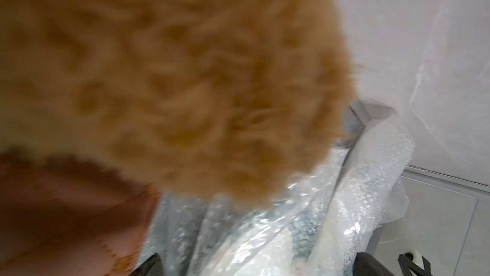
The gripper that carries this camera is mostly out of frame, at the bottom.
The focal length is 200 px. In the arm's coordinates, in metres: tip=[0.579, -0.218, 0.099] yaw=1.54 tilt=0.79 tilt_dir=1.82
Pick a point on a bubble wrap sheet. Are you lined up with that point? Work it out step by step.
Bubble wrap sheet: pixel (330, 210)
Where the gripper would land if lowered straight down: (190, 211)
Offset right in the picture ≈ 0.185 m
Offset up in the picture ≈ -0.065 m
Picture right, in the arm's axes = (cos(yaw), sin(yaw)) = (cos(1.54), sin(1.54)) = (0.031, 1.000)
Picture up, in the arm's axes = (-sin(yaw), cos(yaw)) = (-1.000, 0.031)
Move = offset right · picture right + offset up · picture up = 0.185 · (0.031, 1.000) + (-0.065) · (-1.000, 0.031) = (0.071, 0.183) m
Goal = tip + move = (0.579, -0.218) + (0.071, 0.183) = (0.650, -0.035) m
Distance to move = √(0.071² + 0.183²) = 0.196 m
Lined up (within 0.02 m)? 0.196 ≥ 0.02, so no
